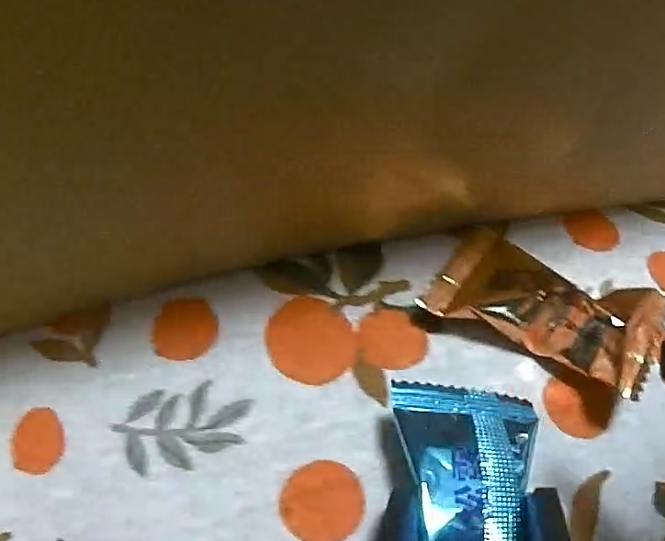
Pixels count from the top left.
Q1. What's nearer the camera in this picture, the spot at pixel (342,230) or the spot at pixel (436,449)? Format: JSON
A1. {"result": "spot at pixel (436,449)"}

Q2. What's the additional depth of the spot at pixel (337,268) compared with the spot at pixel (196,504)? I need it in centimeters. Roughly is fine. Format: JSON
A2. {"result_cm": 4}

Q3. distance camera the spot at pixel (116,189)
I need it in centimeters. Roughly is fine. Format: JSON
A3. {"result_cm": 12}

